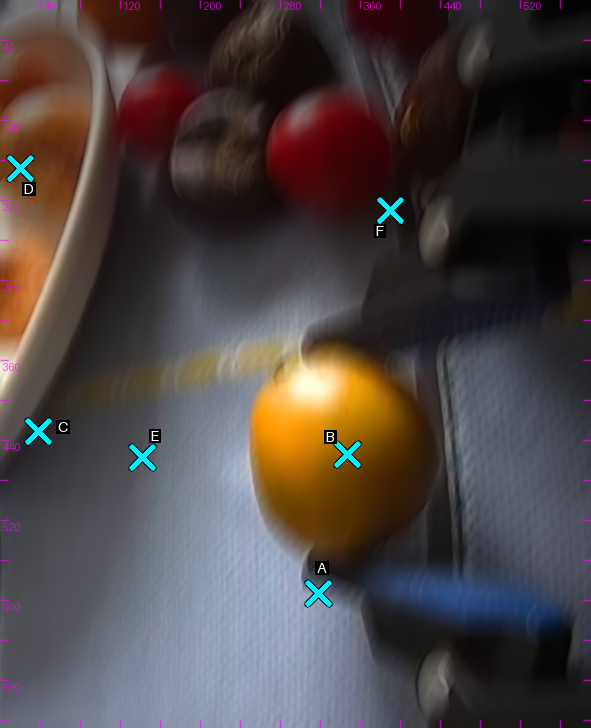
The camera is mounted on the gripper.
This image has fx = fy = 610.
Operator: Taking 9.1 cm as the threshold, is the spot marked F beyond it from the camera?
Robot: yes
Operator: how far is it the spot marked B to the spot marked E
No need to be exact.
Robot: 10 cm
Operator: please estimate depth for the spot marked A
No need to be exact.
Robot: 14 cm
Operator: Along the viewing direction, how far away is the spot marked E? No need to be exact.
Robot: 17 cm
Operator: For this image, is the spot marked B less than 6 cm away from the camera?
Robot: no
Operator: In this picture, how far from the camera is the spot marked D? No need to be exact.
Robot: 19 cm
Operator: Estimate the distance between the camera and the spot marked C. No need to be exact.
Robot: 20 cm
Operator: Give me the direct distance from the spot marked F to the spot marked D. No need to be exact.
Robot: 13 cm
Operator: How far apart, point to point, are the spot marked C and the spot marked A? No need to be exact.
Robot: 12 cm
